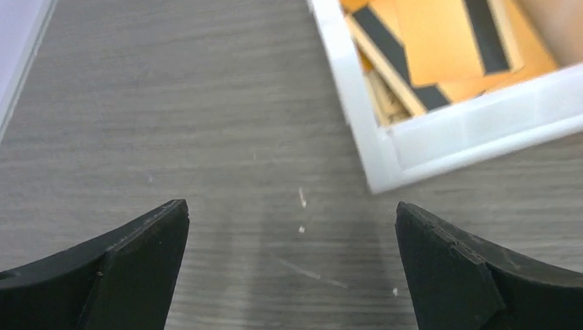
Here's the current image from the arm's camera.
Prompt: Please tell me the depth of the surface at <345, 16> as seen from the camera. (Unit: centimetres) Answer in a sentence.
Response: Relative to the camera, the surface at <345, 16> sits at a depth of 22.0 centimetres.

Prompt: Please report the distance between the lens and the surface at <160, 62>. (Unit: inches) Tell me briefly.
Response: The depth of the surface at <160, 62> is 10.7 inches.

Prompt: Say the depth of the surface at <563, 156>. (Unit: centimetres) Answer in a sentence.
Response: Relative to the camera, the surface at <563, 156> sits at a depth of 17.2 centimetres.

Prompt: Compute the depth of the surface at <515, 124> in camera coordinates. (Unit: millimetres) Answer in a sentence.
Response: The estimated depth of the surface at <515, 124> from the camera is 149 millimetres.

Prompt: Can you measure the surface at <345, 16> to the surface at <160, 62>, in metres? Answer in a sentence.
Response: The segment joining the surface at <345, 16> and the surface at <160, 62> has a length of 0.142 metres.

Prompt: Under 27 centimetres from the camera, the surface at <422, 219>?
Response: yes

